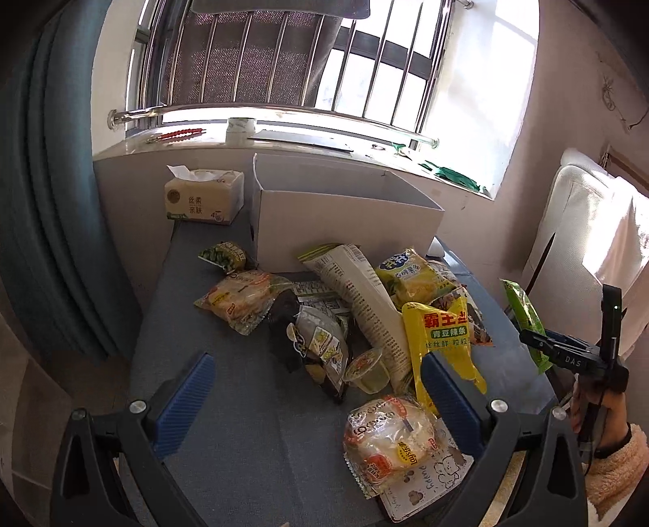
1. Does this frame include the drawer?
No.
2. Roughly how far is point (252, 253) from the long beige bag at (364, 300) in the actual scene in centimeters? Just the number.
20.0
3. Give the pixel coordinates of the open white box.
(340, 215)
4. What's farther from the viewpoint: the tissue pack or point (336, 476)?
tissue pack
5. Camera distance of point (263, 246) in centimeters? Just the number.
31.4
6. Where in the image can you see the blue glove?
Not in view.
